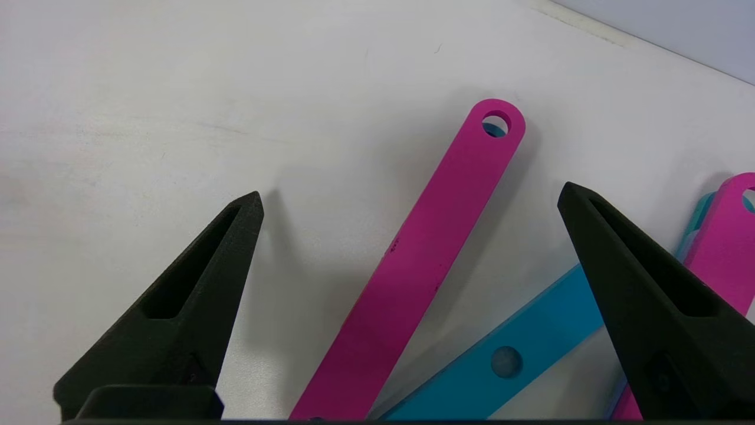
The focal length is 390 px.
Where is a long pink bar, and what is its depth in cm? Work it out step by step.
Position in the image: (339, 396)
Endpoints: (385, 252), (440, 284)
Size in the image = sqrt((440 - 385)^2 + (284 - 252)^2) = 64 px
Actual size ≈ 2.0 cm
Distance = focal length * actual size / size in the image = 390 * 2.0 / 64 = 12.2 cm
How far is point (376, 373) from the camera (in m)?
0.114
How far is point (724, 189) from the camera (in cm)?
12.2
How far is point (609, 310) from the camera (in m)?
0.096
